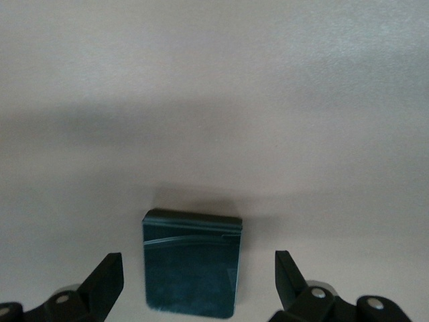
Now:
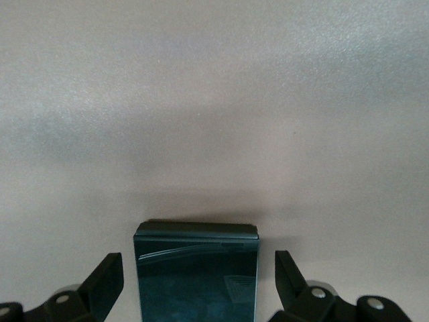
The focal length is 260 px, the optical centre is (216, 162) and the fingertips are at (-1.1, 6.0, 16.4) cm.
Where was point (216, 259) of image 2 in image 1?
[210, 244]
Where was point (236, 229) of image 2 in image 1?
[227, 219]
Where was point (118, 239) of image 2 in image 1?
[130, 222]
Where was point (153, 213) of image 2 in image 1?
[160, 203]
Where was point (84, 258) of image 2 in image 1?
[100, 237]
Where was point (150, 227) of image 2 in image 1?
[157, 214]
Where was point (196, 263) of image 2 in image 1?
[193, 247]
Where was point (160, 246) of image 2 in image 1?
[165, 232]
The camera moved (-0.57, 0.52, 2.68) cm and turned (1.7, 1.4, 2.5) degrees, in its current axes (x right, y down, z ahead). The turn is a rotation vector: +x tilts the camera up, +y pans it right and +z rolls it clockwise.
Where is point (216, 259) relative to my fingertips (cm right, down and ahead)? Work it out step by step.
In image 1: (210, 244)
Lens distortion: small
Without the rotation = (210, 244) rotated by (-1.7, -1.4, -2.5) degrees = (207, 253)
Disparity in x = 207 - 216 = -9 px, too small to triangulate
Estimated depth ≈ 14.5 cm
Right of the camera = (x - centre x) * depth / focal length = (216 - 216) * 14.5 / 260 = 0.0 cm
Down from the camera = (y - centre y) * depth / focal length = (259 - 162) * 14.5 / 260 = 5.4 cm
Offset = (right, down, depth) - fingertips = (0.0, 5.4, 14.5) - (-1.1, 6.0, 16.4) = (1.1, -0.6, -1.9) cm
Between the fingers? yes
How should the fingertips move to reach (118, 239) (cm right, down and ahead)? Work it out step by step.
In image 1: (130, 222)
Lens distortion: small
Without the rotation = (130, 222) rotated by (-1.7, -1.4, -2.5) degrees = (125, 235)
Disparity in x = 125 - 118 = 7 px, too small to triangulate
Estimated depth ≈ 16.4 cm
Right of the camera = (x - centre x) * depth / focal length = (118 - 216) * 16.4 / 260 = -6.2 cm
Down from the camera = (y - centre y) * depth / focal length = (239 - 162) * 16.4 / 260 = 4.9 cm
Offset = (right, down, depth) - fingertips = (-6.2, 4.9, 16.4) - (-1.1, 6.0, 16.4) = (-5.1, -1.1, 0.0) cm
Between the fingers? no
